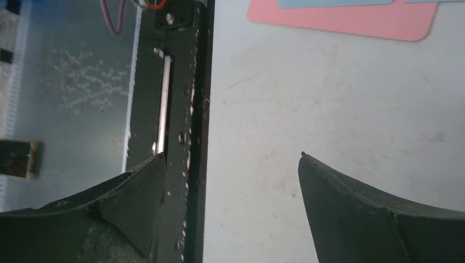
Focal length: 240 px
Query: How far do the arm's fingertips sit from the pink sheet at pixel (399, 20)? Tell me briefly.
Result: Roughly 0.262m.
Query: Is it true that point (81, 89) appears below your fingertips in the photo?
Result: No.
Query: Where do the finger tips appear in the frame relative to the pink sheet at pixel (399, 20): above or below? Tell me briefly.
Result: In the frame, the finger tips are below the pink sheet at pixel (399, 20).
